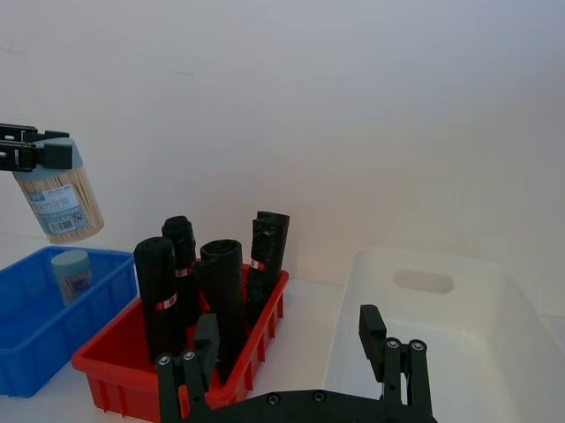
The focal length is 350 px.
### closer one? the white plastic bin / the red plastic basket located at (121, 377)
the red plastic basket

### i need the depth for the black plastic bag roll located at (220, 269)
about 37.8 centimetres

